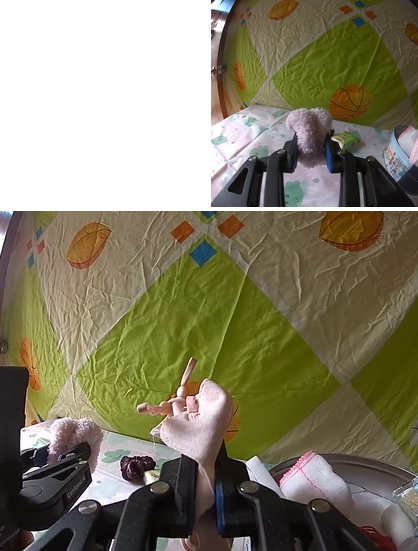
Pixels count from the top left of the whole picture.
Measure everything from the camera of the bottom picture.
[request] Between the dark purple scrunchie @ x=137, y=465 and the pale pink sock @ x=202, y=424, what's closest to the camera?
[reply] pale pink sock
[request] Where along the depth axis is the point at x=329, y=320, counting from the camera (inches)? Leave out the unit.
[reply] 13.0
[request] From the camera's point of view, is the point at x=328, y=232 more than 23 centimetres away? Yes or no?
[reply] Yes
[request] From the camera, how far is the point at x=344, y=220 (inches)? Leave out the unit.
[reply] 11.3
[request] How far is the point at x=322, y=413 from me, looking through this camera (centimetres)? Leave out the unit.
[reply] 37.6
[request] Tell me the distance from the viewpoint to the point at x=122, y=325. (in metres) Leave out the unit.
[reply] 0.425
